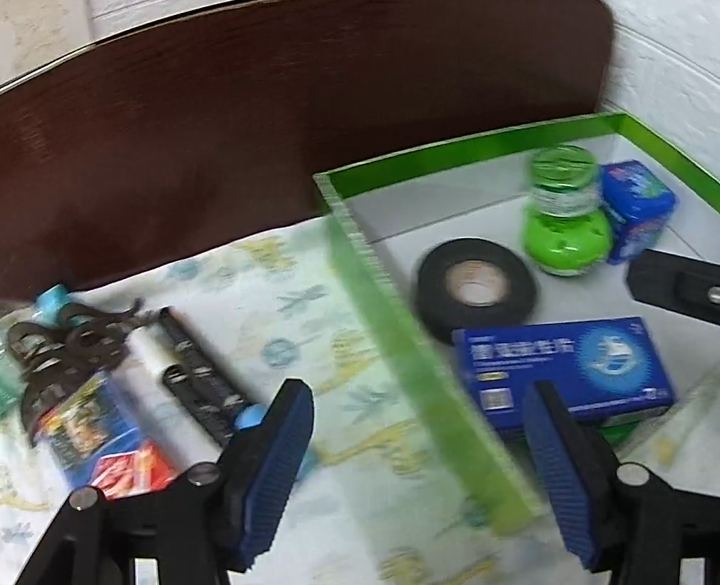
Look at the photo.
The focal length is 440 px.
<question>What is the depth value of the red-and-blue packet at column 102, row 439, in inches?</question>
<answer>7.6 inches.</answer>
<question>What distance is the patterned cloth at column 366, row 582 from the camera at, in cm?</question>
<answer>16.5 centimetres.</answer>
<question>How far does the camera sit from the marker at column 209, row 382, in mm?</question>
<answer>220 millimetres.</answer>
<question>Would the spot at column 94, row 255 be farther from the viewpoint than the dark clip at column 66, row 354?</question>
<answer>Yep.</answer>
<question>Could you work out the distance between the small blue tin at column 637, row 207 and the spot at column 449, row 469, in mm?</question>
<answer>200 millimetres.</answer>
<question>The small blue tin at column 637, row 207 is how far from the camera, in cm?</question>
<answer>23.7 centimetres.</answer>
